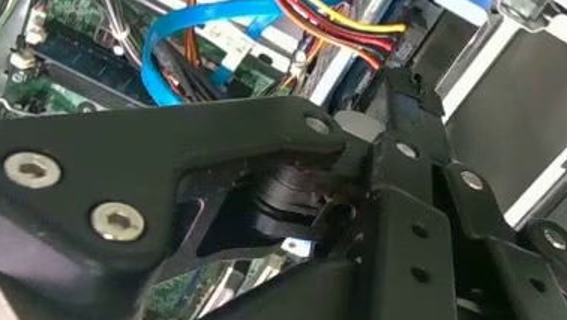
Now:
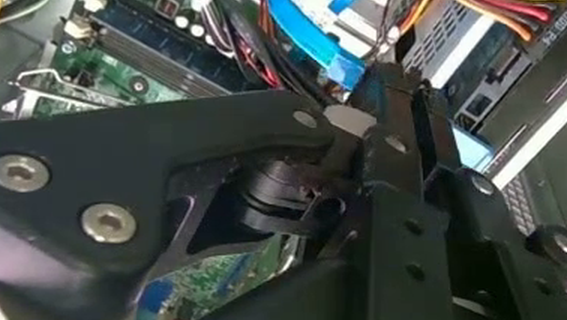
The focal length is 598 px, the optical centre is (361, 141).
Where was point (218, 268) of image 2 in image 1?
[178, 279]
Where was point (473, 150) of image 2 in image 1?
hidden
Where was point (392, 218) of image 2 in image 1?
on the gripper
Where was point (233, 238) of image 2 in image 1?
on the gripper
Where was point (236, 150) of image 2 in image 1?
on the gripper
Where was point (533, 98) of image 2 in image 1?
hidden
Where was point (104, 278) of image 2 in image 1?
on the gripper
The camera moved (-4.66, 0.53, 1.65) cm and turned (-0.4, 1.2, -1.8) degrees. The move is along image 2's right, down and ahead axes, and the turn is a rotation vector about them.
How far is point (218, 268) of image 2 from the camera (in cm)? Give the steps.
In image 1: (178, 279)
Lens distortion: small
With the camera's turn undone = (178, 279) rotated by (0.4, -1.2, 1.8) degrees = (160, 269)
Parallax in x = 160 − 218 = -58 px
Pixels from centre = 160 − 361 = -201 px
Depth = (focal length × move right − pixels from centre × move ahead) / parallax = (598 × (-4.66) − (-201) × 1.65) / (-58) = (-2786.68 − (-331.65)) / (-58) = -2455.03 / (-58) = 42.3 cm
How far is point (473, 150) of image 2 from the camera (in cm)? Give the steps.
In image 1: hidden, so can't triangulate
Depth by eye ≈ 19.7 cm
